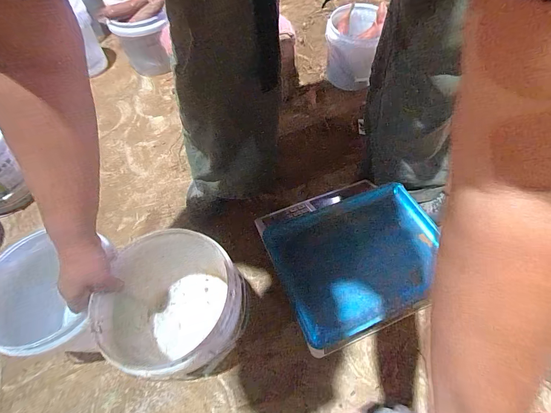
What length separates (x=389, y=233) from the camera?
1.935 feet

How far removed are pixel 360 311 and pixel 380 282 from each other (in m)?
0.07

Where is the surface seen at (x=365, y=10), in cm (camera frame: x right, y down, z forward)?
(29.2, -63.8, 93.0)

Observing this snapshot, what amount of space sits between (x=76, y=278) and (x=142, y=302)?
0.545 ft

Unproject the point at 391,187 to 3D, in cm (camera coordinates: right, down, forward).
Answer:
(26.2, -4.2, 64.5)

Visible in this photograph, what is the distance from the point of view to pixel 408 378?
537 mm

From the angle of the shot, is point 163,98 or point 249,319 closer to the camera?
point 249,319

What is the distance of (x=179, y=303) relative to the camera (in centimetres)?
58.8

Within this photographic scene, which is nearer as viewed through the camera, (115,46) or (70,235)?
(70,235)

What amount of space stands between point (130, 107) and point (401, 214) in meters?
0.95

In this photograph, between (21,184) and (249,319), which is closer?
(249,319)

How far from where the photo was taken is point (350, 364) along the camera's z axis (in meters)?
0.56

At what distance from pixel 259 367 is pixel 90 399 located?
31.8 cm

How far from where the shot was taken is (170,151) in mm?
881

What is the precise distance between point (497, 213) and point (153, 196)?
786 mm

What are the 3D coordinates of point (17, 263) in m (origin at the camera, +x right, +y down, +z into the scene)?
(-0.449, 0.100, 0.497)

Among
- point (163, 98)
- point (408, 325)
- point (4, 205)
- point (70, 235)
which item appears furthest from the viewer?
point (163, 98)

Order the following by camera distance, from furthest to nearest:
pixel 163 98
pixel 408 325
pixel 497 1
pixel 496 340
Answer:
pixel 163 98, pixel 408 325, pixel 496 340, pixel 497 1

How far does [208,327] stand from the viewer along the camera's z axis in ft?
1.89

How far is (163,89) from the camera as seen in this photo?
1054 millimetres

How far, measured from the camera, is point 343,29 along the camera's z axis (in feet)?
3.18

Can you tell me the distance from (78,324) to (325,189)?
625 mm

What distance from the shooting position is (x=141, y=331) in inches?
20.72
